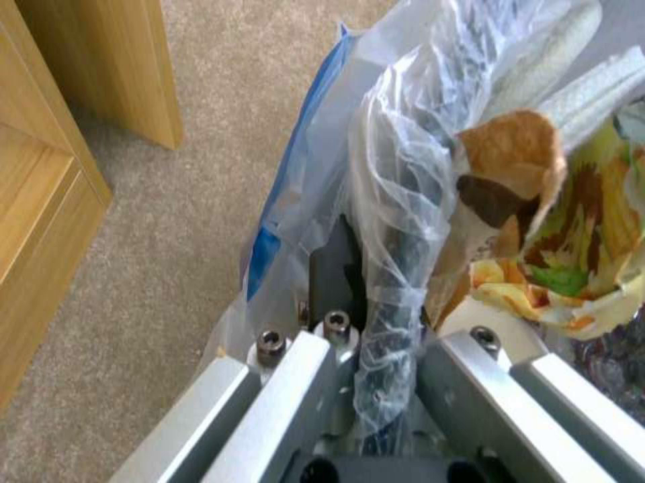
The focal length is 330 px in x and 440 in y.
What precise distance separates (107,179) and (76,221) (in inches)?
3.19

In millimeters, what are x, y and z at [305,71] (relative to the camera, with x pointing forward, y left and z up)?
(571, 27, 227)

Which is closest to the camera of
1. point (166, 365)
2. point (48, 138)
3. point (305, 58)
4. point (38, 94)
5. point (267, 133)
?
point (38, 94)

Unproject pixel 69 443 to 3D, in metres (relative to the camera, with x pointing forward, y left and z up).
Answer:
(0.336, 0.261, -0.156)

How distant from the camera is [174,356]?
0.384 meters

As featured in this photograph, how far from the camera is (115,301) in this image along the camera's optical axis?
1.271 feet

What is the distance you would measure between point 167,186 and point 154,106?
7.9 centimetres

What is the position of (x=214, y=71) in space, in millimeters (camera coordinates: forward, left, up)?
(525, 171, 209)

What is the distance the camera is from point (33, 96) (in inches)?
11.04

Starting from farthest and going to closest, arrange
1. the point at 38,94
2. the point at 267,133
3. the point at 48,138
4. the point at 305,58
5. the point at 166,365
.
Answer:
1. the point at 305,58
2. the point at 267,133
3. the point at 166,365
4. the point at 48,138
5. the point at 38,94

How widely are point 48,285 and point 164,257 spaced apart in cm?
11.8

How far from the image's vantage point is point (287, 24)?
602mm

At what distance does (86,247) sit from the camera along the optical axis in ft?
1.290

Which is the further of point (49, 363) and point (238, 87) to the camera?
point (238, 87)

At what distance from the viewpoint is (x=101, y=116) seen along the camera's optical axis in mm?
452

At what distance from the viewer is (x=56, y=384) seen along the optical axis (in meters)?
0.349

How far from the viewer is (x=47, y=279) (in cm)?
34.1

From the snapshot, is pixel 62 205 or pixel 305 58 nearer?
pixel 62 205

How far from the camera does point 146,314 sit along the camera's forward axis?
391mm

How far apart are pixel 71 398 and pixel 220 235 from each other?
0.211 meters

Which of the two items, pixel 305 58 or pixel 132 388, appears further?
pixel 305 58

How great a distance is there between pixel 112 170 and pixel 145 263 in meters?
0.114

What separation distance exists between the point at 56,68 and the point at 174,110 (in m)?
0.146
